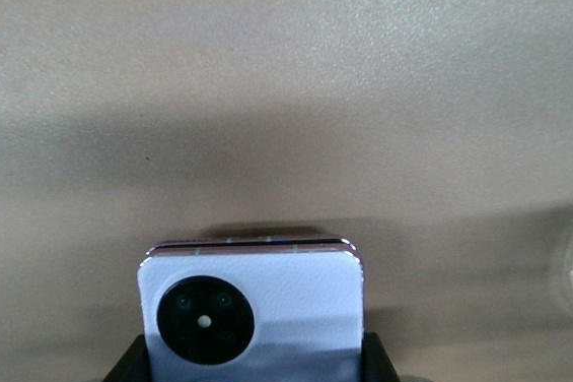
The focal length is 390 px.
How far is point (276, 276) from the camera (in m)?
0.122
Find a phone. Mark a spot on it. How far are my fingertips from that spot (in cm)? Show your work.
Where the fingertips would meet: at (258, 345), depth ≈ 16.4 cm
Phone: at (254, 320), depth ≈ 12.4 cm
Ahead = object depth - fingertip depth = 12.4 - 16.4 = -4.0 cm
Right of the fingertips ≈ 0.1 cm
Down from the fingertips ≈ -2.3 cm
Distance = √(ahead² + right² + down²) = √((-4.0)² + 0.1² + (-2.3)²) = 4.6 cm
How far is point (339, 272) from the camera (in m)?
0.122
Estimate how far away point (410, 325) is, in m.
0.155
